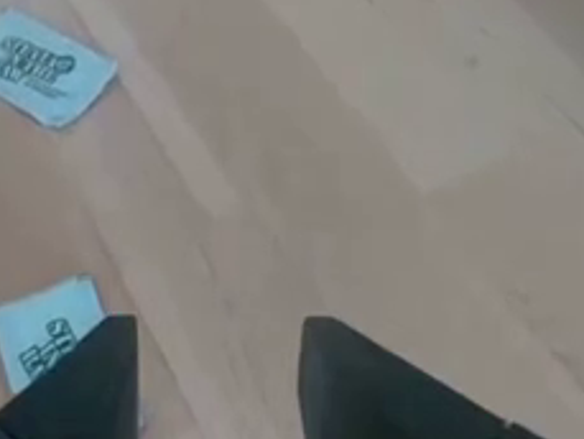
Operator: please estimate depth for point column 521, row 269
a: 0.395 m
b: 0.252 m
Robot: b
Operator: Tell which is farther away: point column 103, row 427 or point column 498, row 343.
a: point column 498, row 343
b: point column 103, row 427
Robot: a
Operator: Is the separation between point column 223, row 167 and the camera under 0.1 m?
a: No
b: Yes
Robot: a
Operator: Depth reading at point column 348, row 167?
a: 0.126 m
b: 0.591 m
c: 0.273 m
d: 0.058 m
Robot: c
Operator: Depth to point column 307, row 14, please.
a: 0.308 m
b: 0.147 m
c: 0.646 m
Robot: a
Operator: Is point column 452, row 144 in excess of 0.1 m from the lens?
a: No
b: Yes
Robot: b
